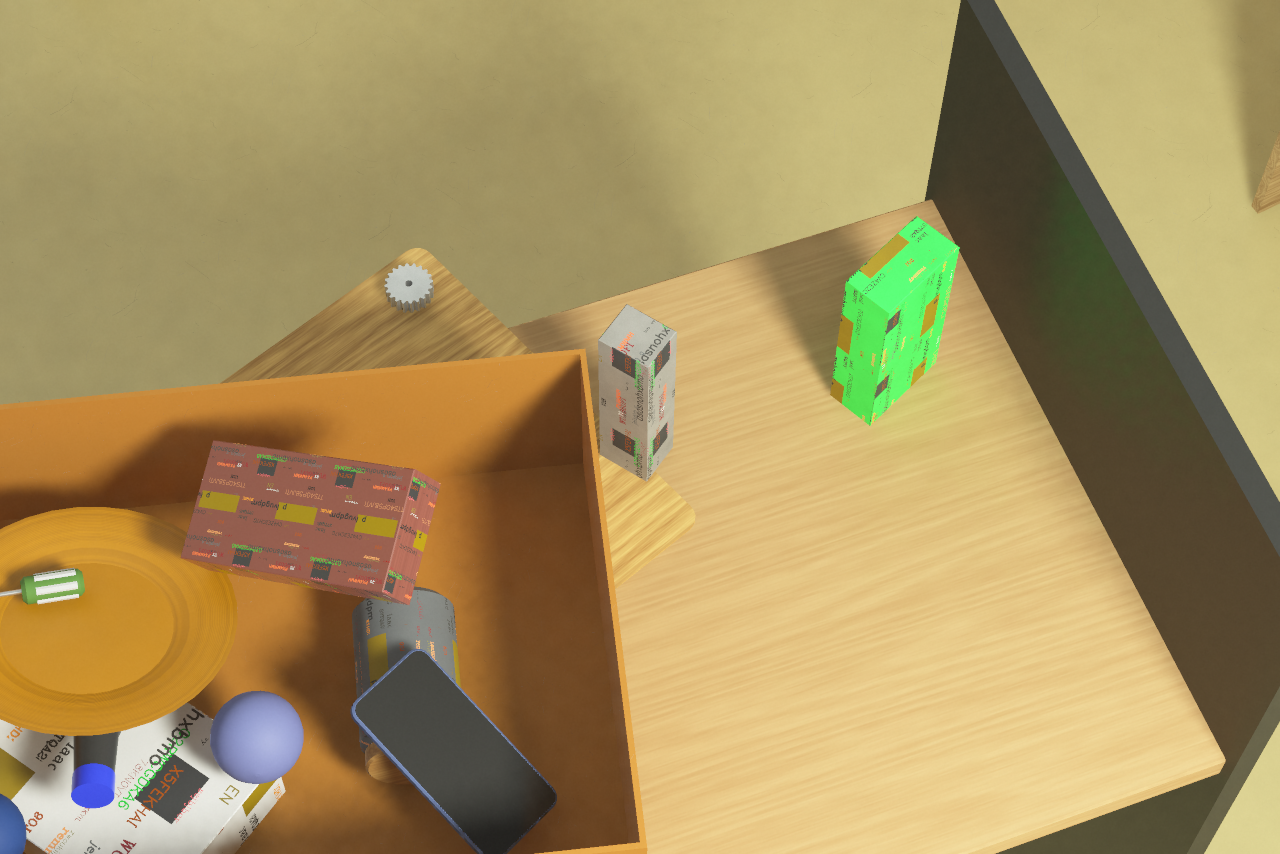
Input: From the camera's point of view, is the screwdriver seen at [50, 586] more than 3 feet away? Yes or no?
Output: Yes
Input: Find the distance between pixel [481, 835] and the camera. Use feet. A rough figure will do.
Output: The distance between the lens and pixel [481, 835] is 6 feet.
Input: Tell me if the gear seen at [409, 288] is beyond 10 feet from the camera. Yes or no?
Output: No
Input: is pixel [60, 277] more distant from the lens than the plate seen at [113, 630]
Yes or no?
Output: Yes
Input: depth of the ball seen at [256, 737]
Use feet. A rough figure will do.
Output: The range from the camera to the ball seen at [256, 737] is 6 feet.
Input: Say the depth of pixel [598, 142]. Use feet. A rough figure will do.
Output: In this image, the depth of pixel [598, 142] is roughly 10 feet.
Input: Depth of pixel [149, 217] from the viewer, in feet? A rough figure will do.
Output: Relative to the camera, pixel [149, 217] sits at a depth of 10 feet.
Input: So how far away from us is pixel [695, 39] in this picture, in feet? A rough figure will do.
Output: Pixel [695, 39] has a depth from the camera of 10 feet.
